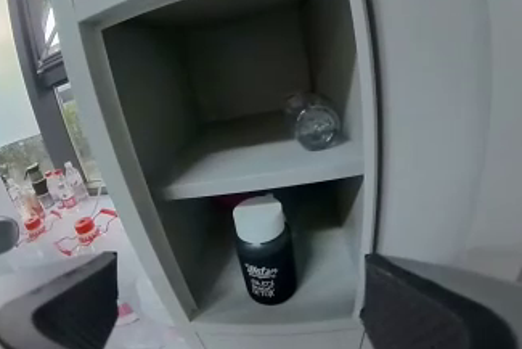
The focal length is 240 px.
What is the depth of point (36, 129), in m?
1.119
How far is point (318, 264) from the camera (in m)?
0.387
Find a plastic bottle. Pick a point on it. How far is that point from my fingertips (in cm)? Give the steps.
Where the fingertips would meet: at (219, 255), depth ~ 10.7 cm
Plastic bottle: at (264, 242), depth ~ 30.3 cm
Ahead = object depth - fingertip depth = 30.3 - 10.7 = 19.6 cm
Right of the fingertips ~ 4.5 cm
Down from the fingertips ~ 7.9 cm
Distance = sqrt(ahead**2 + right**2 + down**2) = sqrt(19.6**2 + 4.5**2 + 7.9**2) = 21.6 cm
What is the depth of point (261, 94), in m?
0.595
